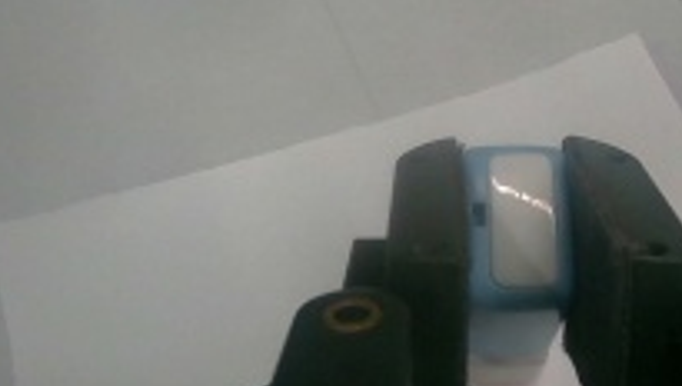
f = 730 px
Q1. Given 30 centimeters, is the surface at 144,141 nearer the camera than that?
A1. yes

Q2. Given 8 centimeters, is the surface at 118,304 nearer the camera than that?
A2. no

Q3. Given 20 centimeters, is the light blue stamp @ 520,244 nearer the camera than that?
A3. yes

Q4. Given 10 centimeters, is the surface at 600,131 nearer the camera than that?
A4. no

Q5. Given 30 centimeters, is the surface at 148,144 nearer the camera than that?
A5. yes

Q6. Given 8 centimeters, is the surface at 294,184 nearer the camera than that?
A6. no

